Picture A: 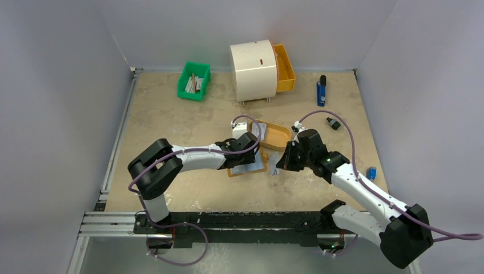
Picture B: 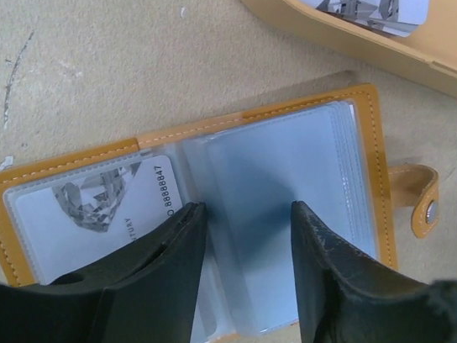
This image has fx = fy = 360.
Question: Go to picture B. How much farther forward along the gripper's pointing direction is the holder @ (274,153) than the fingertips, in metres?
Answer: 0.017 m

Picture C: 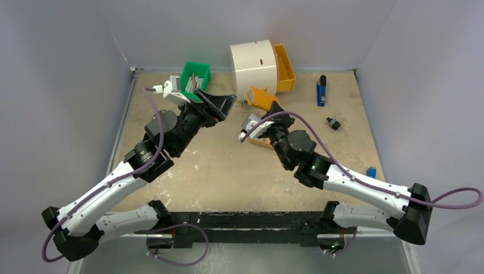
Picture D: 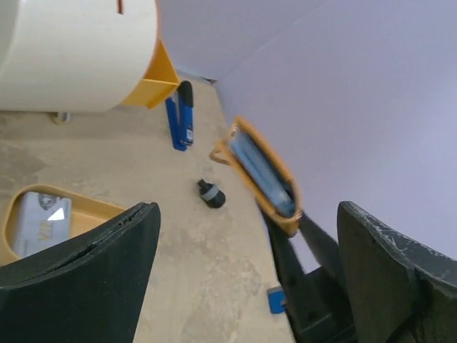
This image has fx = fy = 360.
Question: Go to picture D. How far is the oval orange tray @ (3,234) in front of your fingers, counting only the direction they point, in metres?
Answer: 0.114 m

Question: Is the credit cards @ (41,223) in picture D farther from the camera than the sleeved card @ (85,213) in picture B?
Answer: Yes

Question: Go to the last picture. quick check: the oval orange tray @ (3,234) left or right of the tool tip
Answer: Left

